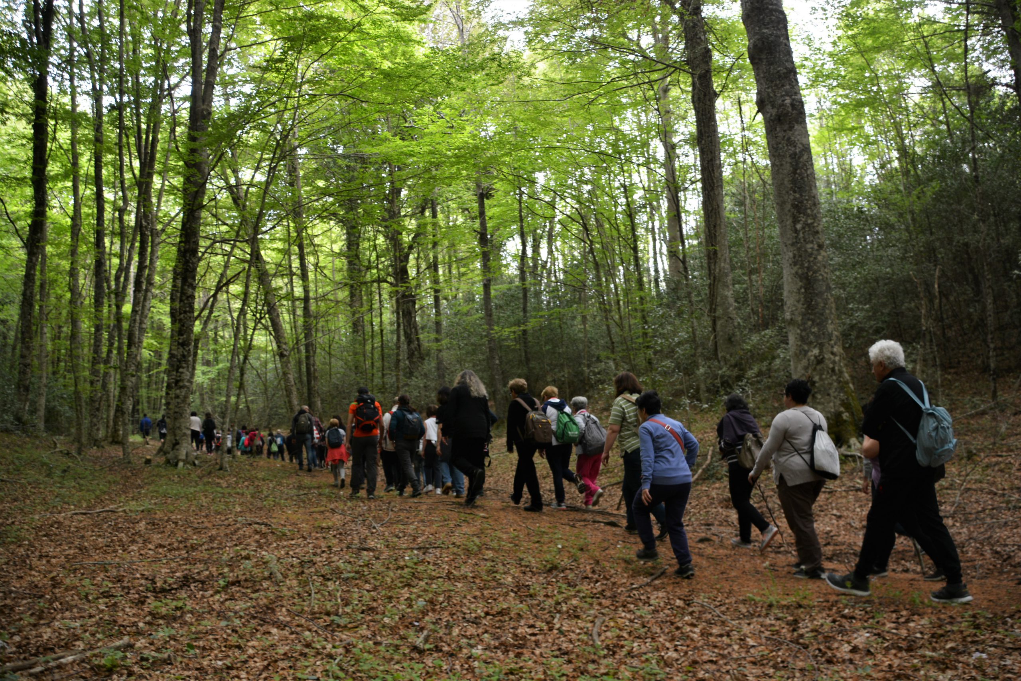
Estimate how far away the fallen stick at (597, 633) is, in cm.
444.9
